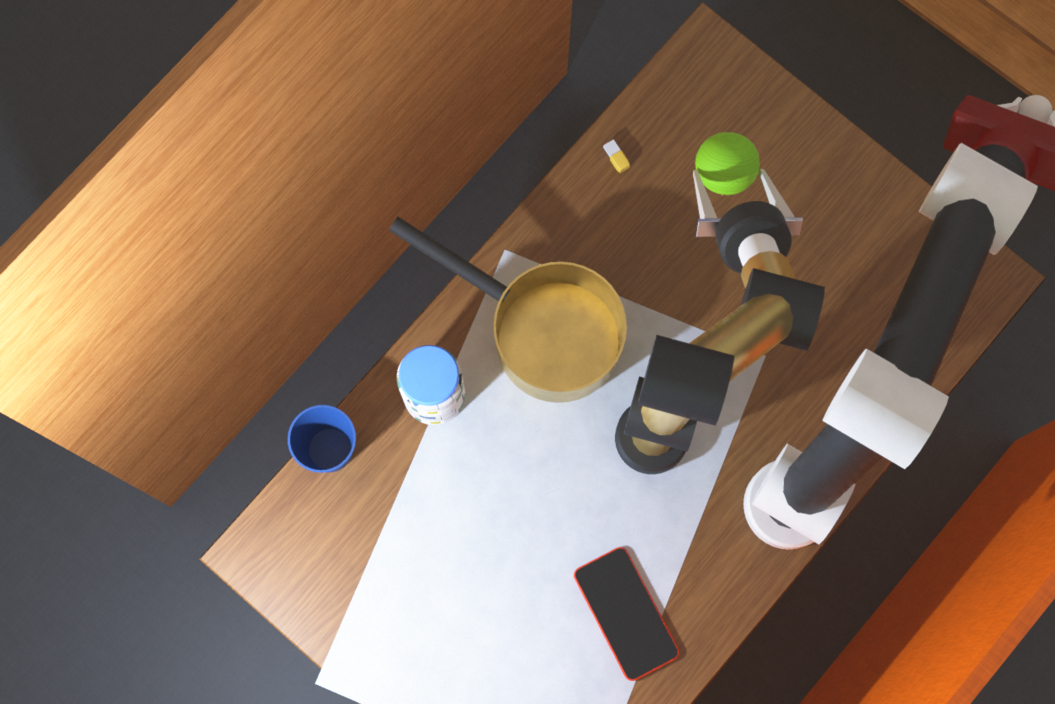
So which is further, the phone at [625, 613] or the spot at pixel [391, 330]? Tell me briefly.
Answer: The spot at pixel [391, 330], by depth.
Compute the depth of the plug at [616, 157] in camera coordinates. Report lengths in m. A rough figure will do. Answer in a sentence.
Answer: Its depth is about 2.3 m.
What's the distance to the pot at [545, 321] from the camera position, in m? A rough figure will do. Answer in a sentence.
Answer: The depth is 2.3 m.
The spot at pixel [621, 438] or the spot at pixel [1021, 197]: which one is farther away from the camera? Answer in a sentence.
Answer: It would be the spot at pixel [621, 438].
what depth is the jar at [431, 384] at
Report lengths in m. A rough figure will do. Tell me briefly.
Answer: Around 2.1 m.
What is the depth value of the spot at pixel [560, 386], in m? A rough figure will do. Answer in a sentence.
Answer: The camera is 2.3 m from the spot at pixel [560, 386].
